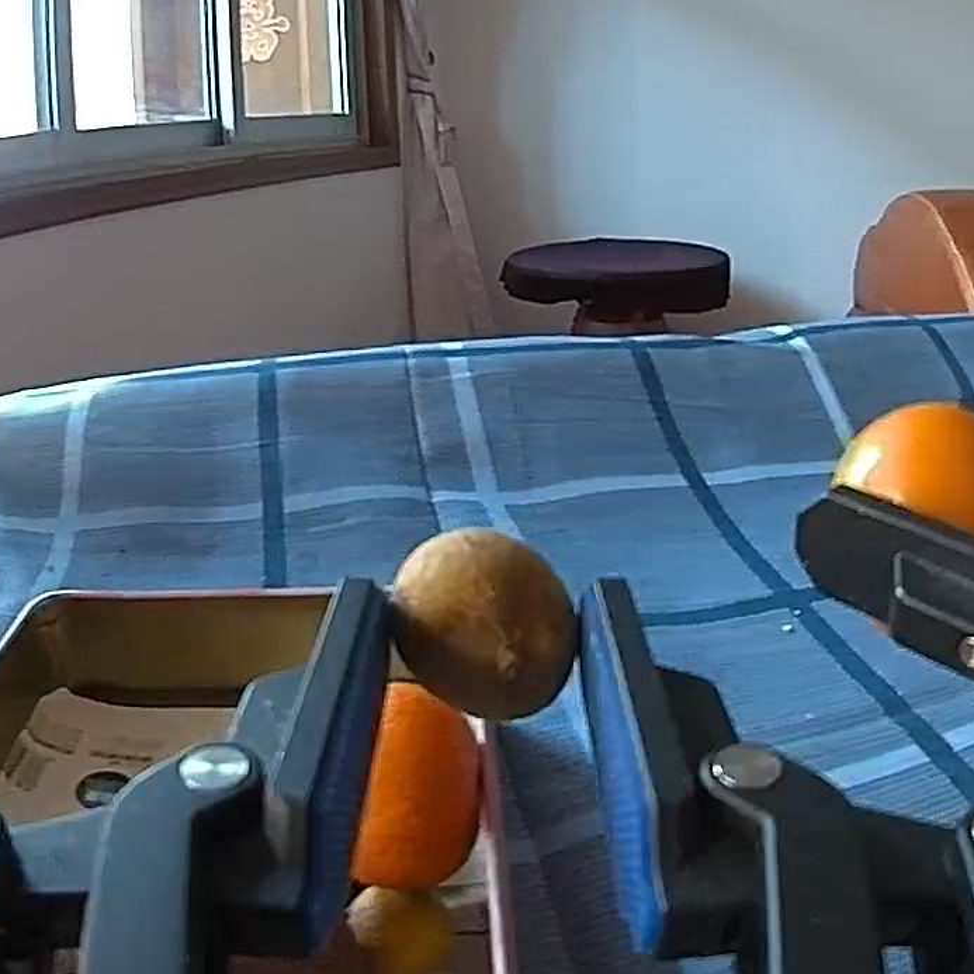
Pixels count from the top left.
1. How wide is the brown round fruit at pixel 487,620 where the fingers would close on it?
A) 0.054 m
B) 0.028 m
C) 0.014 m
B
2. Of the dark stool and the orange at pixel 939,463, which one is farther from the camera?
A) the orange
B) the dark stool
B
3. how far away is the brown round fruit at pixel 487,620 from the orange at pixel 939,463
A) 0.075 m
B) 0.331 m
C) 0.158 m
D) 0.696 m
A
